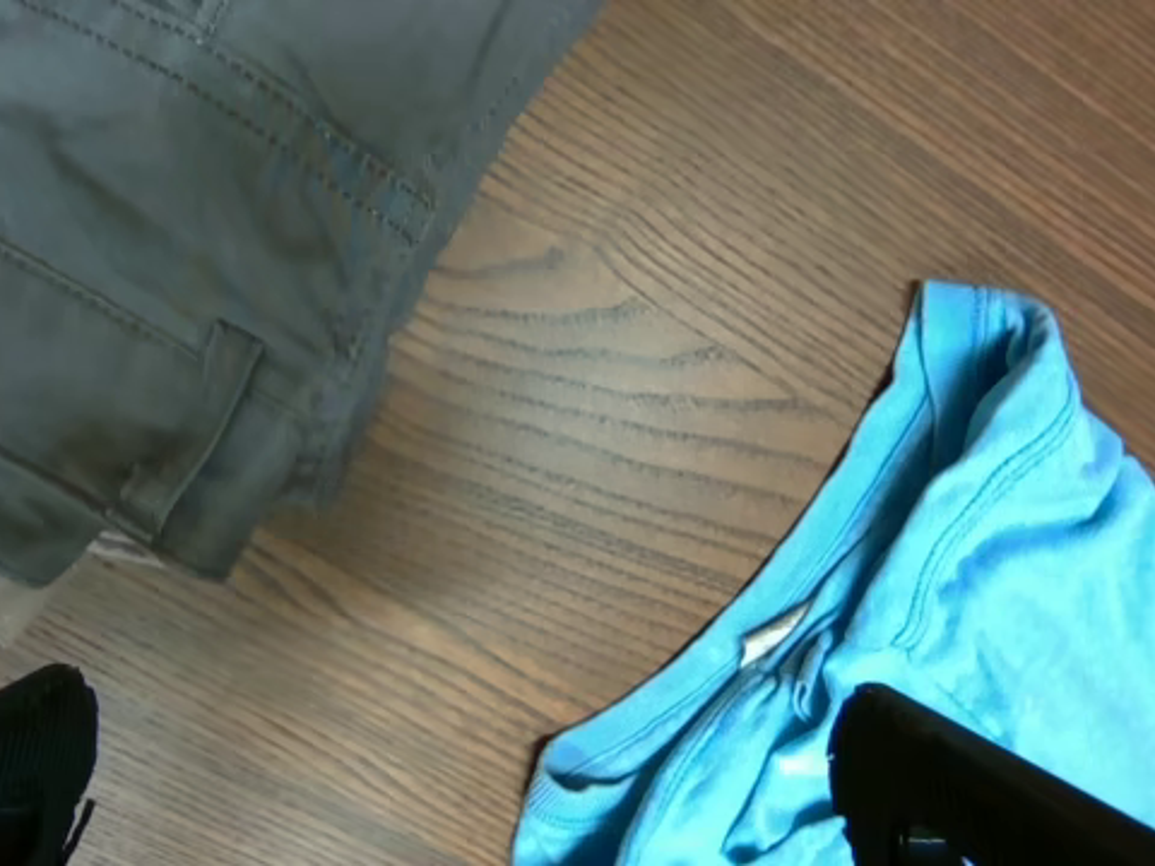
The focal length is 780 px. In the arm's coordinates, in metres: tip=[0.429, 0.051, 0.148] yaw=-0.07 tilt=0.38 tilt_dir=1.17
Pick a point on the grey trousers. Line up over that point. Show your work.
Grey trousers: at (78, 215)
Going straight down, the gripper lands at: (403, 491)
Gap right in the image ≈ -0.068 m
Gap up in the image ≈ 0.070 m
Image right, in the arm's axes = (cos(yaw), sin(yaw)) = (cos(-0.07), sin(-0.07)) = (0.998, -0.070)
Image up, in the arm's axes = (-sin(yaw), cos(yaw)) = (0.070, 0.998)
Move = gap right × image right + gap up × image up = -0.068 × (0.998, -0.070) + 0.070 × (0.070, 0.998) = (-0.063, 0.075) m
New position = tip + move = (0.429, 0.051) + (-0.063, 0.075) = (0.366, 0.126) m
Distance to move = √((-0.063)² + 0.075²) = 0.098 m
Lined up already (within 0.02 m)? 0.098 ≥ 0.02, so no
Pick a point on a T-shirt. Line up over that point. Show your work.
T-shirt: at (987, 578)
Going straight down, the gripper lands at: (403, 491)
Gap right in the image ≈ 0.191 m
Gap up in the image ≈ -0.028 m
Image right, in the arm's axes = (cos(yaw), sin(yaw)) = (cos(-0.07), sin(-0.07)) = (0.998, -0.070)
Image up, in the arm's axes = (-sin(yaw), cos(yaw)) = (0.070, 0.998)
Move = gap right × image right + gap up × image up = 0.191 × (0.998, -0.070) + (-0.028) × (0.070, 0.998) = (0.189, -0.041) m
New position = tip + move = (0.429, 0.051) + (0.189, -0.041) = (0.618, 0.010) m
Distance to move = √(0.189² + (-0.041)²) = 0.193 m
Lined up already (within 0.02 m)? 0.193 ≥ 0.02, so no
